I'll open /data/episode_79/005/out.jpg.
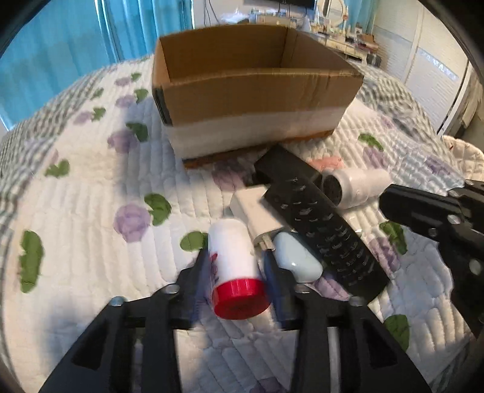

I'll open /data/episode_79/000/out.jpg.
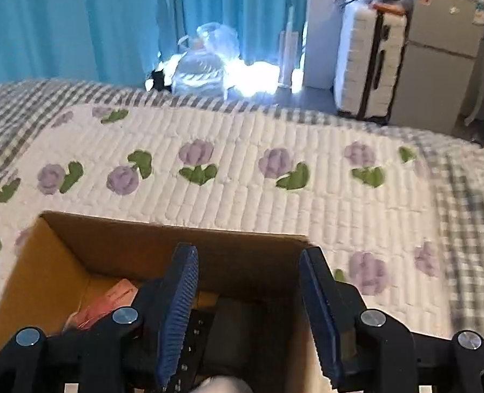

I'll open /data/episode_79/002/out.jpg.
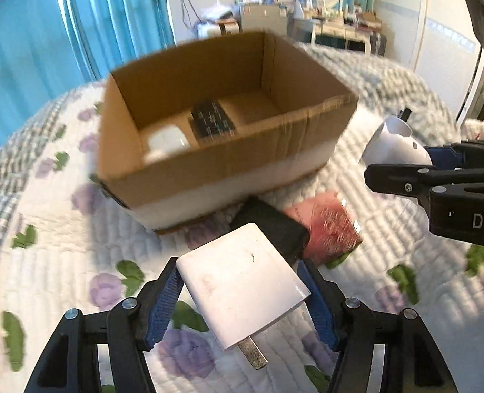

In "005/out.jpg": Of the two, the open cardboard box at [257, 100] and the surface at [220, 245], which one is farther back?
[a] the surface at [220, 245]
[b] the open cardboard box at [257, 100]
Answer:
[b]
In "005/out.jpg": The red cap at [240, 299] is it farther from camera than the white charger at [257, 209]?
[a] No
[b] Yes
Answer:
[a]
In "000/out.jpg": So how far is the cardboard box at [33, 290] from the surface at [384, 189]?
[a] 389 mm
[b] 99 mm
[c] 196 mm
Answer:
[a]
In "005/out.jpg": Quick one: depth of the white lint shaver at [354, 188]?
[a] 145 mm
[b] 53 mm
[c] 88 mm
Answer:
[a]
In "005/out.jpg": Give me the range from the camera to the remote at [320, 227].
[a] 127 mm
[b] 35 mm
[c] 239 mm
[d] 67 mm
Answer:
[a]
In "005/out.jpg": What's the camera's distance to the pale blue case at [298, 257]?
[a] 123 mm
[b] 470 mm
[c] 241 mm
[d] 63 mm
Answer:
[a]
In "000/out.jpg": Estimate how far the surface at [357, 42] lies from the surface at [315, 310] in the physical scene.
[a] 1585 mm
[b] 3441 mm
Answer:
[a]
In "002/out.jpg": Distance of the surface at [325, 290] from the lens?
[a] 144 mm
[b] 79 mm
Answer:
[b]
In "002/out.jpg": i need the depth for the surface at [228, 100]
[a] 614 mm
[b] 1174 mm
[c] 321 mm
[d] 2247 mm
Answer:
[c]
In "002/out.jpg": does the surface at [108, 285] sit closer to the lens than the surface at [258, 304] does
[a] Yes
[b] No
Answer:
[b]
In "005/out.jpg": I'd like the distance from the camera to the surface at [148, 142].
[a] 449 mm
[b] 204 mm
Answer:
[b]
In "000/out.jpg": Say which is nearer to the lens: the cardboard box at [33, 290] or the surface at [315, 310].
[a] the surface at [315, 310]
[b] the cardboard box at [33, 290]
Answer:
[a]
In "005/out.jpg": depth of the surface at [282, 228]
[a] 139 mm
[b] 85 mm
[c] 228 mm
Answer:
[a]
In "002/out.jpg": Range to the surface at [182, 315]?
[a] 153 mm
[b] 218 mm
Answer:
[a]
